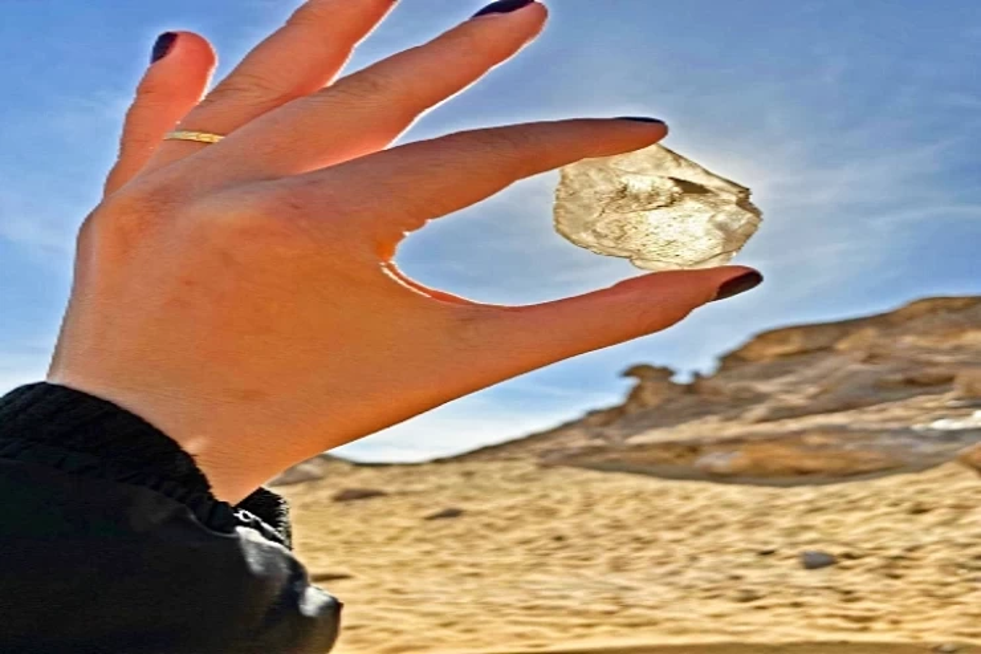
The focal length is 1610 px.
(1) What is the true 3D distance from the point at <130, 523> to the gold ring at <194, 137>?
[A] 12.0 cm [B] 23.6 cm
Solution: A
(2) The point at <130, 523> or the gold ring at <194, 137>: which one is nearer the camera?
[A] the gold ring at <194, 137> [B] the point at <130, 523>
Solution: B
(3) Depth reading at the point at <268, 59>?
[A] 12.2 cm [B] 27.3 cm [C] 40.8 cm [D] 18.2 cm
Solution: C
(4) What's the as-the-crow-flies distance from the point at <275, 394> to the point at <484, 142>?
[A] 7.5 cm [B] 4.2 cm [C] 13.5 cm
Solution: A
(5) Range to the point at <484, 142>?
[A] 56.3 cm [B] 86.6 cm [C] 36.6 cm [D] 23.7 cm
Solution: C
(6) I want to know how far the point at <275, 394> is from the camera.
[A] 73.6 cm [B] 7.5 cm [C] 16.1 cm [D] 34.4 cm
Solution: D
